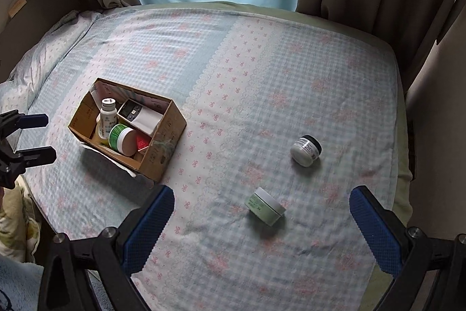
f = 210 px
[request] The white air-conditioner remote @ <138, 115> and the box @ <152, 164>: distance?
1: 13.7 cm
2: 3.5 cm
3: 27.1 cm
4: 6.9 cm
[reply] 1
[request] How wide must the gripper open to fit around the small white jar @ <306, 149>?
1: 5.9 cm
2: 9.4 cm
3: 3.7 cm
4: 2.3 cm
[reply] 1
